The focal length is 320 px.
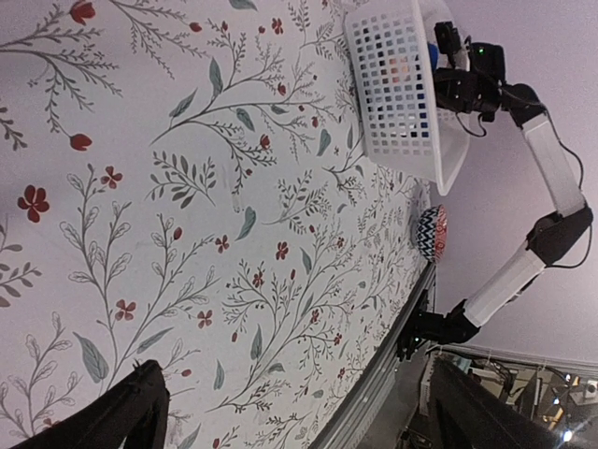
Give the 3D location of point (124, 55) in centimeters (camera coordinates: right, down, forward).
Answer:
(-9.8, -9.4, 14.8)

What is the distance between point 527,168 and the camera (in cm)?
59.2

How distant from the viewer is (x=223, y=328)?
22.5 centimetres

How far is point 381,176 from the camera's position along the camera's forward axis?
44.9 cm

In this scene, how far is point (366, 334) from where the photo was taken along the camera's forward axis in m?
0.452

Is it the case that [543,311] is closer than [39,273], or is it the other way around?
[39,273]

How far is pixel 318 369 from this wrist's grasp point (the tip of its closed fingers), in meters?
0.278

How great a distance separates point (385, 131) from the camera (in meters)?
0.353

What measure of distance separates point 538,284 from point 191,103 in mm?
868

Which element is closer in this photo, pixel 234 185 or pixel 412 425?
pixel 234 185

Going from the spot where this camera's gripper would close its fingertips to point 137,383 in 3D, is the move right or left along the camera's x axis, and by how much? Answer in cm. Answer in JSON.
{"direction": "left", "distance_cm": 4.5}

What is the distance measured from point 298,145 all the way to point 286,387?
23.8cm

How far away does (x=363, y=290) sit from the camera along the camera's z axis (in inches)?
16.77

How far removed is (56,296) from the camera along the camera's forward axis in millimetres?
128

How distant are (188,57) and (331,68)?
0.614 feet

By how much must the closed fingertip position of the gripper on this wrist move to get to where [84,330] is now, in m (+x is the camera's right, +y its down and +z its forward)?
(-0.116, 0.008, 0.047)

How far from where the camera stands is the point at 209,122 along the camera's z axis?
8.01 inches

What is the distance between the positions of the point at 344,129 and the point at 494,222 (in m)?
0.554

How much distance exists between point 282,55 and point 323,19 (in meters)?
0.102

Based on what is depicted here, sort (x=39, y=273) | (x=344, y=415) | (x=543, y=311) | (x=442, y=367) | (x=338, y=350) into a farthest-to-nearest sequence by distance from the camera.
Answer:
(x=543, y=311) > (x=344, y=415) > (x=338, y=350) > (x=39, y=273) > (x=442, y=367)

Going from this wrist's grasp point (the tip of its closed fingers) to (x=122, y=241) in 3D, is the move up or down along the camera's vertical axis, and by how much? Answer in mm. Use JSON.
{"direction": "up", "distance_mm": 40}

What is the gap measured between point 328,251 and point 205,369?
0.180 metres

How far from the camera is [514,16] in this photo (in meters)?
0.481

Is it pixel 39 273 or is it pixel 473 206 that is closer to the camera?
pixel 39 273

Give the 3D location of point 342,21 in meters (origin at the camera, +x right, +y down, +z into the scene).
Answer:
(0.057, -0.246, 0.340)

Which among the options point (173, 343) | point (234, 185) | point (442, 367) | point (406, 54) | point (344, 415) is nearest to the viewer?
point (442, 367)

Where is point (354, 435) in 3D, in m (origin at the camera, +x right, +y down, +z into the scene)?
(0.102, 0.375, 0.462)
